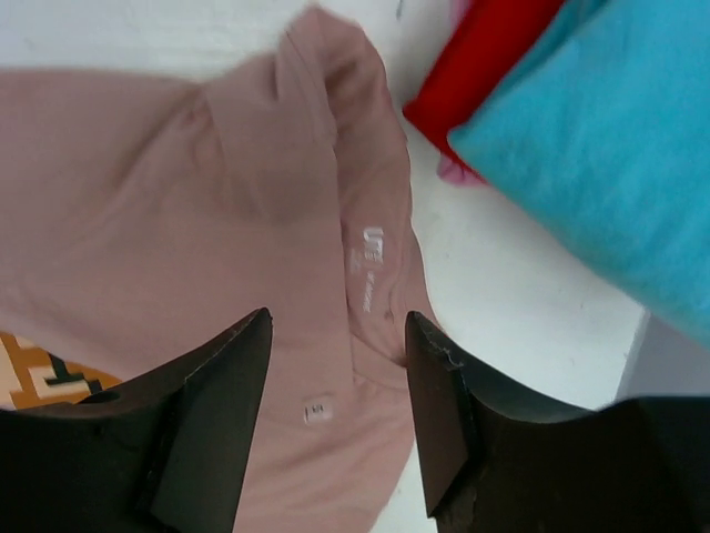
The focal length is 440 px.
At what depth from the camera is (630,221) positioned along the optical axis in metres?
0.170

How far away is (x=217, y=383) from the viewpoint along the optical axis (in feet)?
0.300

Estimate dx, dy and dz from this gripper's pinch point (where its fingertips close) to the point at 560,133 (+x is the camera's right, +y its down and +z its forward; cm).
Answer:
(8.2, -6.8, 1.0)

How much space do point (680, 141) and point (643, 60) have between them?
3.5cm

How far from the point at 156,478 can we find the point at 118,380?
0.780ft

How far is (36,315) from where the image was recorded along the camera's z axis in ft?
0.794

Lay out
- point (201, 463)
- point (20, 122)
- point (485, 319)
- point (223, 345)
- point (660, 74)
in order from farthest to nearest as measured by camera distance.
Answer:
point (485, 319) > point (20, 122) > point (660, 74) > point (223, 345) > point (201, 463)

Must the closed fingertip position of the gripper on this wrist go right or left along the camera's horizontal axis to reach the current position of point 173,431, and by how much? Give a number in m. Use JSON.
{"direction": "left", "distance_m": 0.023}

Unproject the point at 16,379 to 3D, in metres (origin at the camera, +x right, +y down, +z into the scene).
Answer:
(-0.200, 0.062, 0.253)

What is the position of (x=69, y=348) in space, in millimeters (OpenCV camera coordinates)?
(-168, 44, 253)

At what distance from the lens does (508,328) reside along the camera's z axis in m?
0.310

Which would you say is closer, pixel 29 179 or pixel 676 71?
pixel 676 71

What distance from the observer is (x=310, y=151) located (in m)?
0.231

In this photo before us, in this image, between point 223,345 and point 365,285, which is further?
point 365,285

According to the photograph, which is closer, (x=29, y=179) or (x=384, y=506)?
(x=29, y=179)

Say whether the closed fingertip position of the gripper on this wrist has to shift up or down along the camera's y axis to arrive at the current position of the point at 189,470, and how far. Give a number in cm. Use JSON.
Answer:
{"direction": "down", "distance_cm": 1.8}

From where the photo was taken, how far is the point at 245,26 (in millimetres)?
209

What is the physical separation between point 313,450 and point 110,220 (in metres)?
0.207

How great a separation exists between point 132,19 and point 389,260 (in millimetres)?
176

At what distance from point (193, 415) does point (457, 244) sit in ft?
0.736

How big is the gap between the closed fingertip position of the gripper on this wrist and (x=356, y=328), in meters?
0.138

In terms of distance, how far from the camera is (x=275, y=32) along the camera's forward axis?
0.697ft

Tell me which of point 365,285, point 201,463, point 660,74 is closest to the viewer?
point 201,463

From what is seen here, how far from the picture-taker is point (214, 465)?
0.090 meters

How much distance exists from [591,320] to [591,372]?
0.050 m

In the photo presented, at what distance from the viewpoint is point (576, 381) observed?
344 mm

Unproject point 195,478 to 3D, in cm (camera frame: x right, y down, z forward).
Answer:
(-2.9, 3.8, 7.9)
